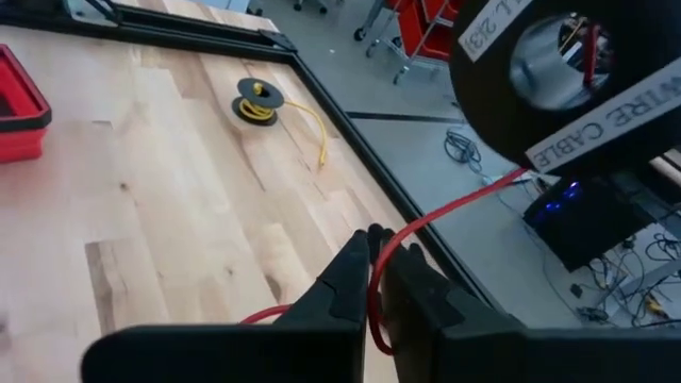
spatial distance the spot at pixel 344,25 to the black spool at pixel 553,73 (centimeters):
374
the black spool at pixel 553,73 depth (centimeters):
10
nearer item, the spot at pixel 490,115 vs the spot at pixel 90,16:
spot at pixel 490,115
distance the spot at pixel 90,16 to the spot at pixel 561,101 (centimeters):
57
